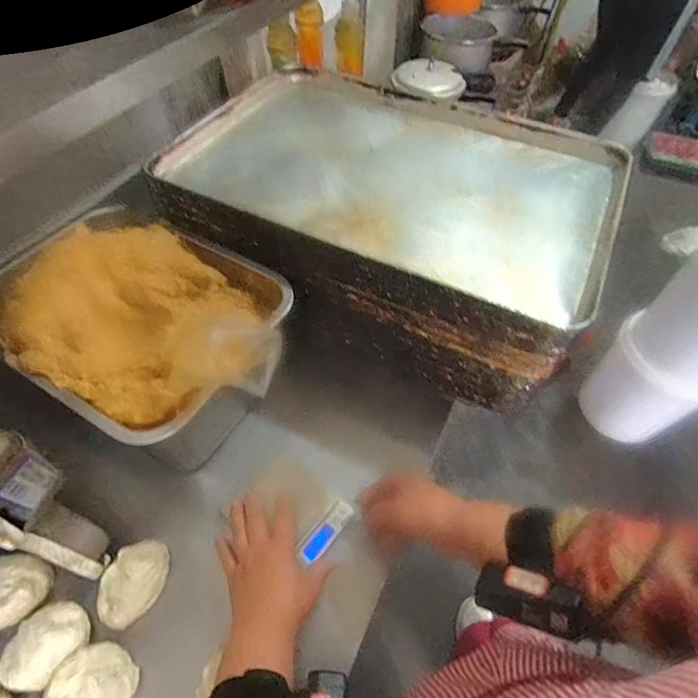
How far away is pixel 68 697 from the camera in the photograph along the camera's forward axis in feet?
1.280

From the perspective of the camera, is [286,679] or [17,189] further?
[17,189]

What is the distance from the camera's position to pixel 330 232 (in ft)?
1.811

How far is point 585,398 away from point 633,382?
0.559 ft

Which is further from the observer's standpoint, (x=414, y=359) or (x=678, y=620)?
(x=414, y=359)

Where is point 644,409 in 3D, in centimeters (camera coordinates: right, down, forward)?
(93.3, 19.0, 136.9)

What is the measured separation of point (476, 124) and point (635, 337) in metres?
0.897

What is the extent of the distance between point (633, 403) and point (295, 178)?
131.0 cm

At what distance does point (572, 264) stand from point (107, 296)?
22.01 inches

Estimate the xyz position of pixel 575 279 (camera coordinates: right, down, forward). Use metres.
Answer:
(0.269, -0.083, 0.516)

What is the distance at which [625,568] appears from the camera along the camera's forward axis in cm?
29.9

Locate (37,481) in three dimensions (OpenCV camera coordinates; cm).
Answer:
(-24.4, 10.4, 34.0)

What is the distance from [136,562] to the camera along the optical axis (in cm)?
44.9

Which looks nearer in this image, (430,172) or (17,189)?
(430,172)

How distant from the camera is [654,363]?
125.2 centimetres

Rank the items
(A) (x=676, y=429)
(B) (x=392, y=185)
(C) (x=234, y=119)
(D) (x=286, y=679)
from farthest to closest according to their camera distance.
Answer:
(A) (x=676, y=429), (C) (x=234, y=119), (B) (x=392, y=185), (D) (x=286, y=679)

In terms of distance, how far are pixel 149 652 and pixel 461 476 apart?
3.470 feet

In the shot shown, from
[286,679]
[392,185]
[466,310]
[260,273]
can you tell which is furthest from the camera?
[392,185]

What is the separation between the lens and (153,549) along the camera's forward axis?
464 millimetres

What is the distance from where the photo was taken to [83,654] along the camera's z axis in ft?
1.340

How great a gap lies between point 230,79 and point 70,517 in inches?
44.47

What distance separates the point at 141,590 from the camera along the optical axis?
1.451 ft

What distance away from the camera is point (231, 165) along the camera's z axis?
647 millimetres
